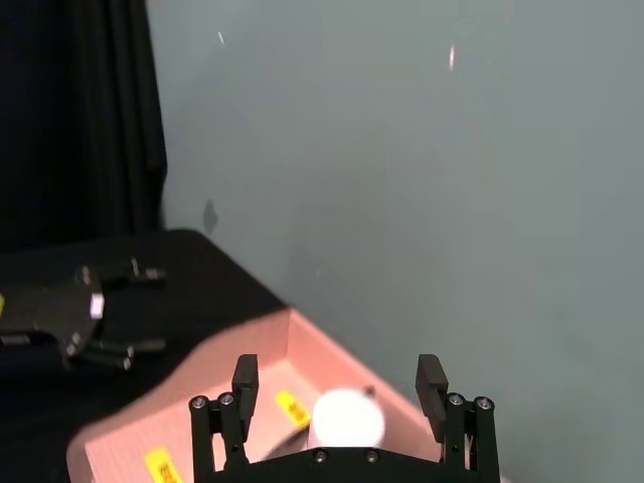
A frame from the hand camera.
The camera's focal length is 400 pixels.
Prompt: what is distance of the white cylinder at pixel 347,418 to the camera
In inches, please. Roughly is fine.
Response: around 7 inches

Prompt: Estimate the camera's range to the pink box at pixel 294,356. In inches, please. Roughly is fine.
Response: around 14 inches

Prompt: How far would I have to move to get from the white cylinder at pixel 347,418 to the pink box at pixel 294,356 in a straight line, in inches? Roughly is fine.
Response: around 7 inches

